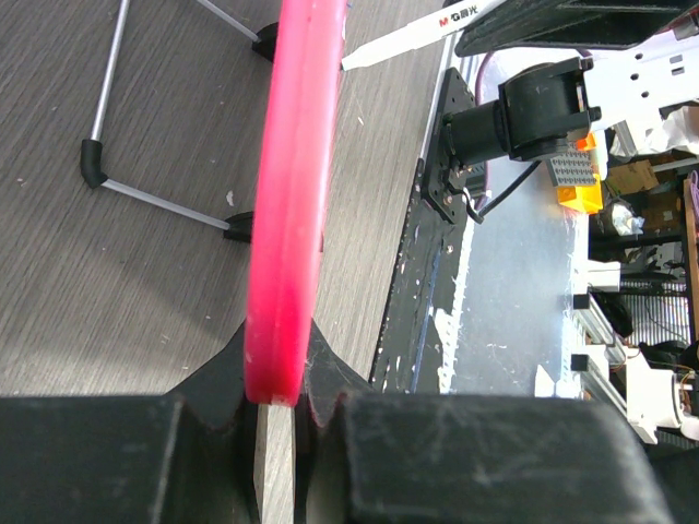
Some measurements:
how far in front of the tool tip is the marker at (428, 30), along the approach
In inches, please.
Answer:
roughly 4.2 in
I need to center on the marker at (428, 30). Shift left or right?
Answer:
right
